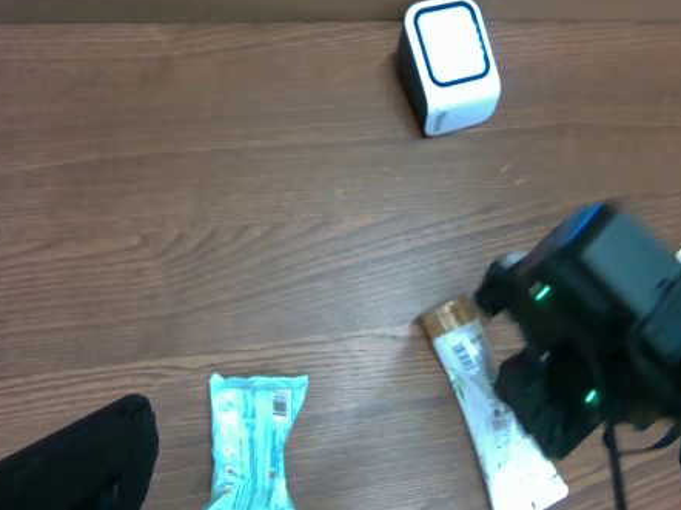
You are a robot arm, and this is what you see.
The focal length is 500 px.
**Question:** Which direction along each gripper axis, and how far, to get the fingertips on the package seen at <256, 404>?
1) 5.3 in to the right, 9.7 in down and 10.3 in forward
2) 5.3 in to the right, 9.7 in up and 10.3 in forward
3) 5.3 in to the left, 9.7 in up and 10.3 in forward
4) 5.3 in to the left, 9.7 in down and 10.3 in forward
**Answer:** 4

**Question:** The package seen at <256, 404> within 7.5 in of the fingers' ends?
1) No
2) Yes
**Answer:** 1

